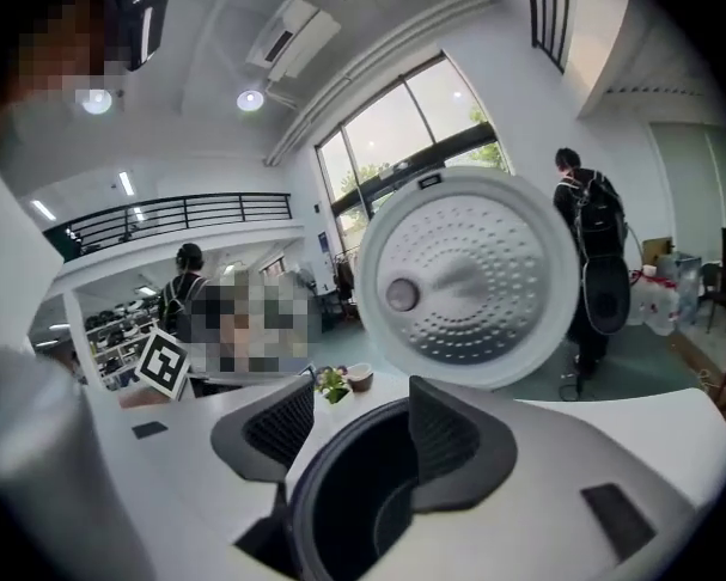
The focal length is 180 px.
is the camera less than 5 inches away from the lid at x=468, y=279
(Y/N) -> N
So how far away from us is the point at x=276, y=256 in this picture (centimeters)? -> 551.5 centimeters or so.
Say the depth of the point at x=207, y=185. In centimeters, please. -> 288.5 centimeters or so.
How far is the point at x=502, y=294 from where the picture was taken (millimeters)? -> The depth is 169 millimeters.
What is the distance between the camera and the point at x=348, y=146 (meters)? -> It's about 3.246 meters away.
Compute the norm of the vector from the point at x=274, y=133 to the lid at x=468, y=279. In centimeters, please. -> 627.6 centimeters
